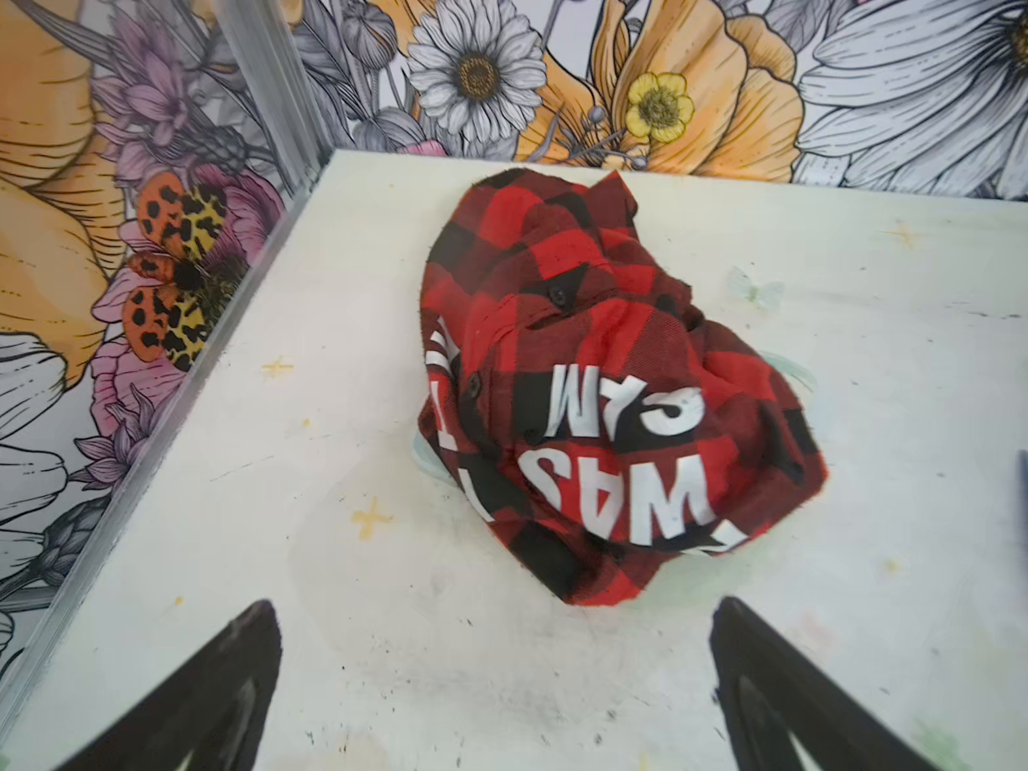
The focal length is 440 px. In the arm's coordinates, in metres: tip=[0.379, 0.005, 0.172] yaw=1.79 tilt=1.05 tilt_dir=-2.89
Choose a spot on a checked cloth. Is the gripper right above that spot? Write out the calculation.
Checked cloth: pixel (599, 379)
Going straight down, the gripper lands at: (513, 665)
Error right in the image ≈ 0.046 m
Error up in the image ≈ 0.107 m
Image right, in the arm's axes = (cos(yaw), sin(yaw)) = (cos(1.79), sin(1.79)) = (-0.217, 0.976)
Image up, in the arm's axes = (-sin(yaw), cos(yaw)) = (-0.976, -0.217)
Move = error right * image right + error up * image up = 0.046 * (-0.217, 0.976) + 0.107 * (-0.976, -0.217) = (-0.114, 0.022) m
Goal = tip + move = (0.379, 0.005) + (-0.114, 0.022) = (0.265, 0.027) m
Length of the move = sqrt((-0.114)^2 + 0.022^2) = 0.116 m
Lined up (within 0.02 m)? 0.116 >= 0.02, so no
